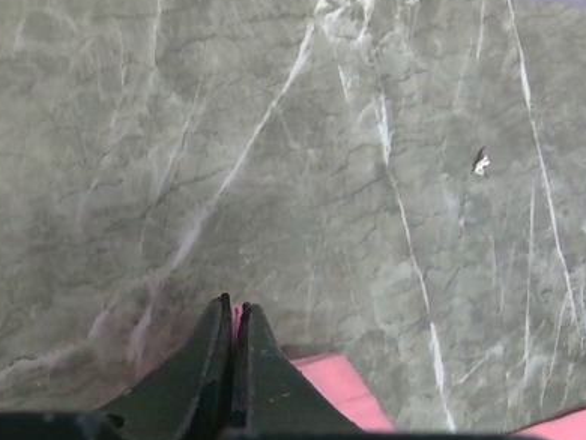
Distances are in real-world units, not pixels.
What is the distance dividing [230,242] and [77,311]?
65 millimetres

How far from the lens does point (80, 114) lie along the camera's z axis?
21.4 cm

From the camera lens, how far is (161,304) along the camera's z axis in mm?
222

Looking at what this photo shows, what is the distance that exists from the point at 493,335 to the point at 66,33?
9.43 inches

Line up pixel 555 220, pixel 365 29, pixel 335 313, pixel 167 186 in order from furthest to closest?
pixel 555 220, pixel 365 29, pixel 335 313, pixel 167 186

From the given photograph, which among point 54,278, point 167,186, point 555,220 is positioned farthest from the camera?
point 555,220

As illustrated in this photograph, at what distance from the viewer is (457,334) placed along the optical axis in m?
0.29

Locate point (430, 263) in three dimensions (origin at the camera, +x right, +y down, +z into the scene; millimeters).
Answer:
(65, 21, 284)

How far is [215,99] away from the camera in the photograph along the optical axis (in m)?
0.24

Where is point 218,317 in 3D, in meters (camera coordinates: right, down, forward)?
(-0.017, 0.022, 0.129)

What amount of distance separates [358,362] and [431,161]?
0.10 metres

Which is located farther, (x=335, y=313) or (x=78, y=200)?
(x=335, y=313)

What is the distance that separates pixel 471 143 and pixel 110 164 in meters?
0.18

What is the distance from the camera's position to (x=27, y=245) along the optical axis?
201 millimetres

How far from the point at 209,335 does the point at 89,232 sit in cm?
11.4

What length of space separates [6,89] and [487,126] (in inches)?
8.92

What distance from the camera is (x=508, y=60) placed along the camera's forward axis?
320 millimetres

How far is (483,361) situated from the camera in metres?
0.29

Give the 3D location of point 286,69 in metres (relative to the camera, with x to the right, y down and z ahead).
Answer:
(-0.003, -0.064, 0.256)

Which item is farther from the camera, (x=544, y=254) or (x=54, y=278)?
(x=544, y=254)

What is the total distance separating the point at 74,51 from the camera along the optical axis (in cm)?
21.5

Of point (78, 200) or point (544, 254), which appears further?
point (544, 254)

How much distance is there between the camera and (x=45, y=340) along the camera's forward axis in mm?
201
